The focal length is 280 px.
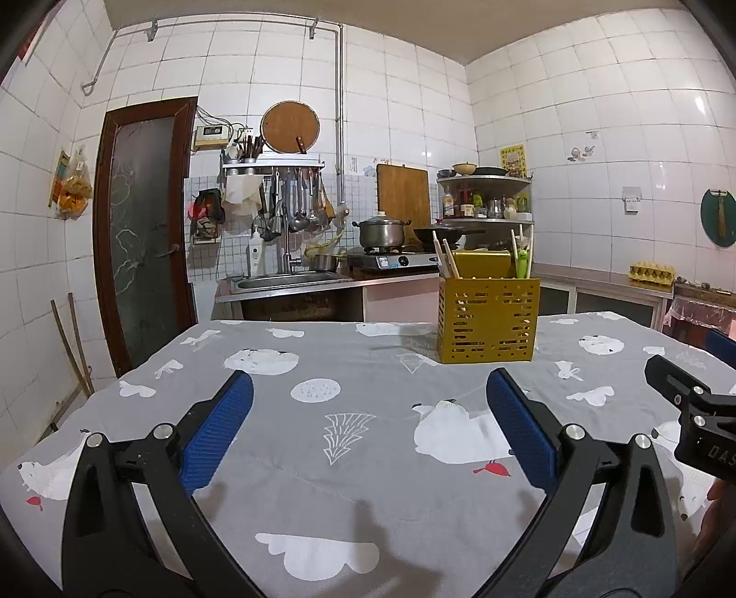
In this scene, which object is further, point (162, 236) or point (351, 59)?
point (351, 59)

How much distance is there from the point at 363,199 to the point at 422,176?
53.2cm

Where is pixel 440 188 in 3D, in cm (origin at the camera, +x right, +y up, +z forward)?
(57.3, 82.1, 207.8)

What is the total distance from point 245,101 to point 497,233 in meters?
2.08

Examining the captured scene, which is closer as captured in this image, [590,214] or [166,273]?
[166,273]

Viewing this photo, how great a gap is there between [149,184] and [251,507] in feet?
5.70

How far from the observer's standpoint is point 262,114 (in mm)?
1398

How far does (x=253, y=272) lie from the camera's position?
4.866 feet

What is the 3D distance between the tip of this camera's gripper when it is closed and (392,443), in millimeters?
155

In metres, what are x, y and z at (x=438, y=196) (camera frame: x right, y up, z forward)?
(0.550, 0.749, 2.079)

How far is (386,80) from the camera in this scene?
172.7 cm

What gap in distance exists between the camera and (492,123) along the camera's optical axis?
200.6 centimetres

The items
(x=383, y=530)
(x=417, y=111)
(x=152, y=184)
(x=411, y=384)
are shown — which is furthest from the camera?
(x=417, y=111)

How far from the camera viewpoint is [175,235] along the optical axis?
1.31m

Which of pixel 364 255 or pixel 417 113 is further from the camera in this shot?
pixel 417 113

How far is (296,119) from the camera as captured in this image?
58.29 inches

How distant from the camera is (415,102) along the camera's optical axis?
1872 mm

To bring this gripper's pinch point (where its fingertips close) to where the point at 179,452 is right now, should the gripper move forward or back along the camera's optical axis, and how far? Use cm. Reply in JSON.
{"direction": "back", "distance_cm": 7.4}

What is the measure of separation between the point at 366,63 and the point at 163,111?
146.6 cm

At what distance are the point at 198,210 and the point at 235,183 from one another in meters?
0.27

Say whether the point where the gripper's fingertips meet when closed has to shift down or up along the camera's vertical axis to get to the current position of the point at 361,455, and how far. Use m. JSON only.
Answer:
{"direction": "down", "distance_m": 0.109}

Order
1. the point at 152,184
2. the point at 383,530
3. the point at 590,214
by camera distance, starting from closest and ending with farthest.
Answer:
the point at 383,530, the point at 152,184, the point at 590,214

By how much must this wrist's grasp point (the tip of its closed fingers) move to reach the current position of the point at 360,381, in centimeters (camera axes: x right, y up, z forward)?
(-1.0, -8.2, 23.2)

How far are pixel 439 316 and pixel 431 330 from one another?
0.09 m

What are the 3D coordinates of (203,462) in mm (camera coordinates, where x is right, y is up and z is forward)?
(-49, -51, 64)

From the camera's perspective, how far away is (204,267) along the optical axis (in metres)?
1.41

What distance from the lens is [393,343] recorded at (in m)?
0.49
